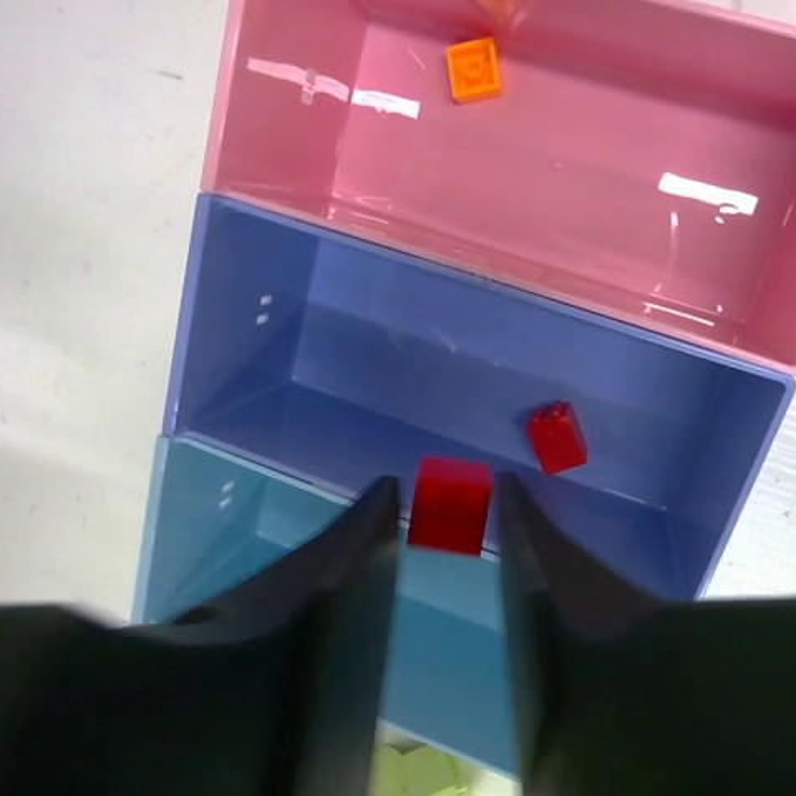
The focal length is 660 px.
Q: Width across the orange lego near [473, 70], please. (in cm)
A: about 1.7 cm
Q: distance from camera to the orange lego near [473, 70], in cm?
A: about 21.7 cm
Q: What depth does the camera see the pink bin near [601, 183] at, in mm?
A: about 224 mm
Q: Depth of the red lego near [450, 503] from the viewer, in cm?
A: about 14.6 cm
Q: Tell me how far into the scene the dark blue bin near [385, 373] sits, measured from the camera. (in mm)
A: about 257 mm
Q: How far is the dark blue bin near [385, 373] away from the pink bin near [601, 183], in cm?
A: about 10.6 cm
